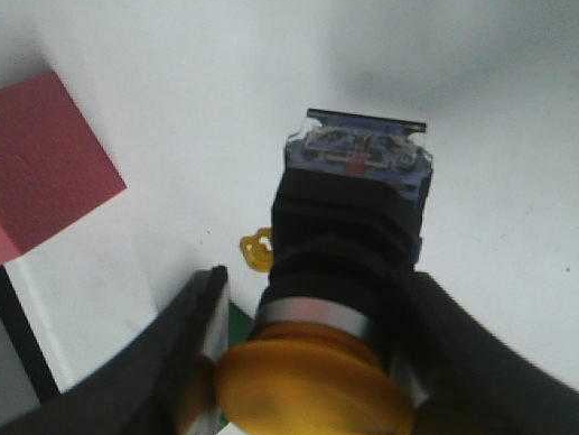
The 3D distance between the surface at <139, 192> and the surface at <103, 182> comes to 0.6 inches.
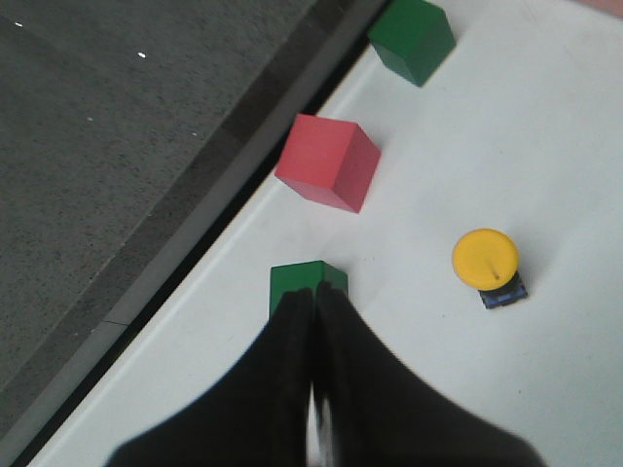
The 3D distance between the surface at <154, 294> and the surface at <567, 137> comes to 16.0 inches.
